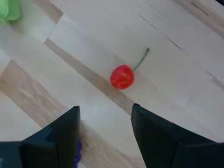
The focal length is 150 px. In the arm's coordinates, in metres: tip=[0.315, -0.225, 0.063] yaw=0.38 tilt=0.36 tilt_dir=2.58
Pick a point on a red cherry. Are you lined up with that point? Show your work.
Red cherry: at (121, 76)
Going straight down, the gripper lands at: (112, 98)
Error right in the image ~ 0.010 m
Error up in the image ~ 0.025 m
Image right, in the arm's axes = (cos(yaw), sin(yaw)) = (cos(0.38), sin(0.38)) = (0.929, 0.371)
Image up, in the arm's axes = (-sin(yaw), cos(yaw)) = (-0.371, 0.929)
Move = error right * image right + error up * image up = 0.010 * (0.929, 0.371) + 0.025 * (-0.371, 0.929) = (0.000, 0.027) m
Target = tip + move = (0.315, -0.225) + (0.000, 0.027) = (0.315, -0.198) m
Distance to move = sqrt(0.000**2 + 0.027**2) = 0.027 m
Lined up (within 0.02 m)? 0.027 >= 0.02, so no
